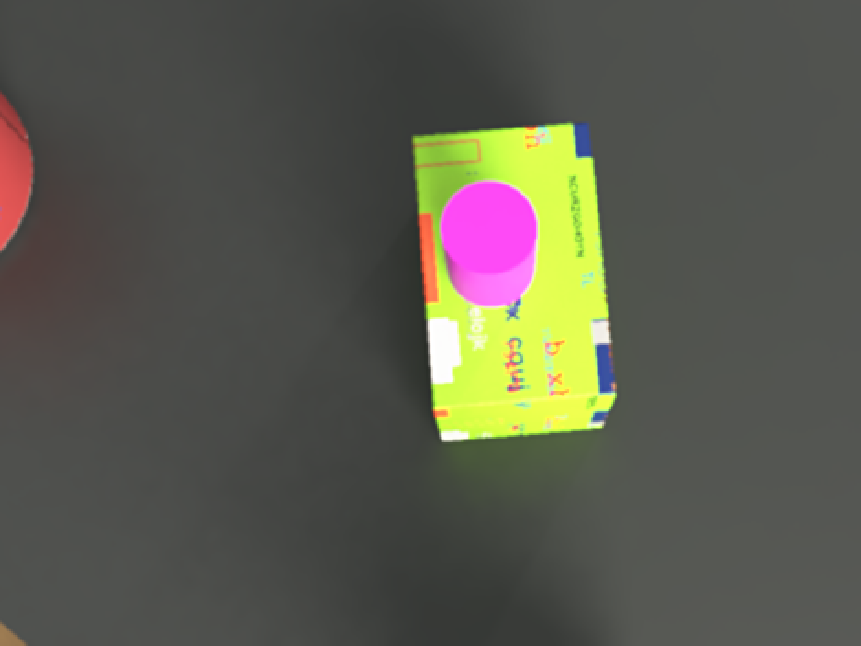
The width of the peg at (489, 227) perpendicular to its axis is 2.4 centimeters.
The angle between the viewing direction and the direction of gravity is 12 deg.
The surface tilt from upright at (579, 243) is 90 deg.
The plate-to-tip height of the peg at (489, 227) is 3.8 centimeters.
